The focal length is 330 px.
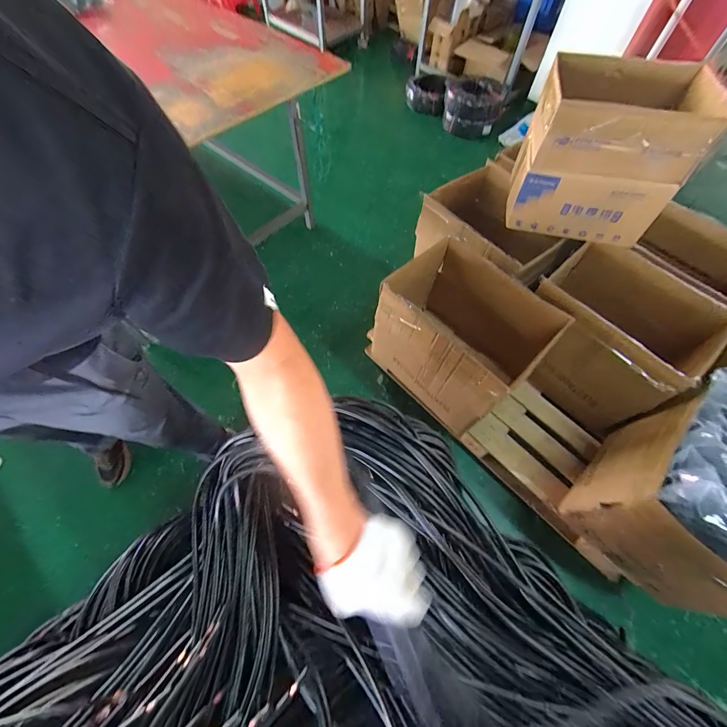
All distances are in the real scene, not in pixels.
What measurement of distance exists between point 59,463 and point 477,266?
65.66 inches

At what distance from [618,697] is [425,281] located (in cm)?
108.0

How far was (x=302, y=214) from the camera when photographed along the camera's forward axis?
5.808ft

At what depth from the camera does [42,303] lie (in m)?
0.201

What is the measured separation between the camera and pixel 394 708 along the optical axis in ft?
1.667

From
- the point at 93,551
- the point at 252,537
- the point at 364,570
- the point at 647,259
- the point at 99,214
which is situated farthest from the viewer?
the point at 93,551

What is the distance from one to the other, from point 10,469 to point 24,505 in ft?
0.491

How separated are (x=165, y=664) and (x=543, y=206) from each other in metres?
1.402

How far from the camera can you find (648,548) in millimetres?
817

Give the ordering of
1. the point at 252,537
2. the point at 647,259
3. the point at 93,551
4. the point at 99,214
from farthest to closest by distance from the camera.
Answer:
1. the point at 93,551
2. the point at 647,259
3. the point at 252,537
4. the point at 99,214

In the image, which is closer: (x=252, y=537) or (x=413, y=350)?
(x=252, y=537)

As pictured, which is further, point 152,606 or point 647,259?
point 647,259

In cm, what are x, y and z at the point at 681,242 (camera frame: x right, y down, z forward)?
(111.1, -42.3, 115.8)

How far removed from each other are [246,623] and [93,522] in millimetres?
1021

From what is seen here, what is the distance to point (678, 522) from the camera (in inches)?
28.24

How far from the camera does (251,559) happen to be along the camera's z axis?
22.54 inches

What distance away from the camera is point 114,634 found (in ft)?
1.890

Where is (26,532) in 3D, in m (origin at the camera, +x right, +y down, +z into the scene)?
(-1.166, 0.586, 1.147)

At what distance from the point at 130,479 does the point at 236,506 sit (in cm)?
94.0

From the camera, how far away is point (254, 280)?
311mm

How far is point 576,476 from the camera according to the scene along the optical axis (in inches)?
45.01

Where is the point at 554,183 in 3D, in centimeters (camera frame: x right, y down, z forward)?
(55.1, -51.7, 95.3)

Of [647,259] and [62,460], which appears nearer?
[647,259]
